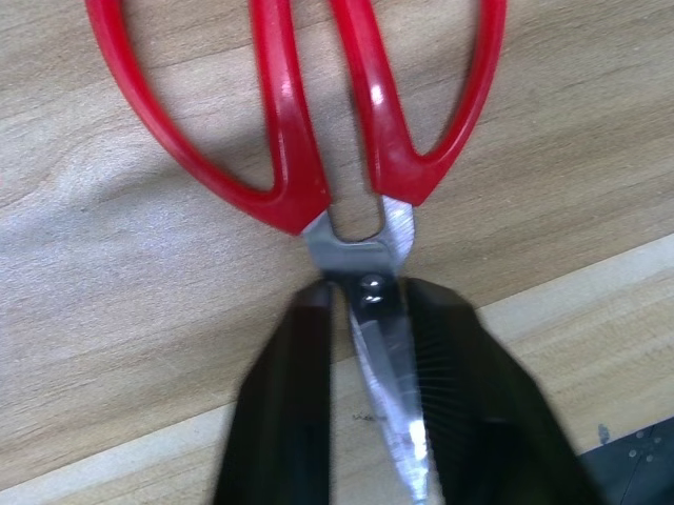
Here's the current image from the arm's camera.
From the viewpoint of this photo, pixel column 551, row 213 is 11 cm away.
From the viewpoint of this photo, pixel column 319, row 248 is 10 cm away.
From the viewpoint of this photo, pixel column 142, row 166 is 9 cm away.
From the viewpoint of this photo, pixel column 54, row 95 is 9 cm away.
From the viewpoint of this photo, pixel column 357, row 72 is 9 cm away.
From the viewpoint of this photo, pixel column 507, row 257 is 11 cm away.
